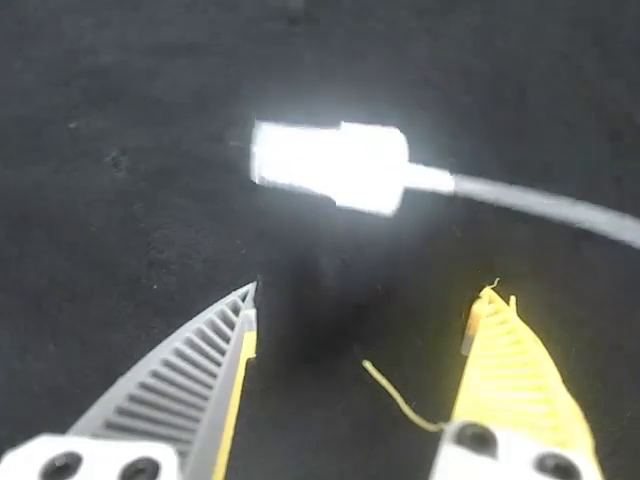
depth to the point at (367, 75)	0.134 metres
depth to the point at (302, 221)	0.148 metres
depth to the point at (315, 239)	0.150 metres
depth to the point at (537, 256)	0.157 metres
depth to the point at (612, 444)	0.190 metres
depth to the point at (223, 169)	0.141 metres
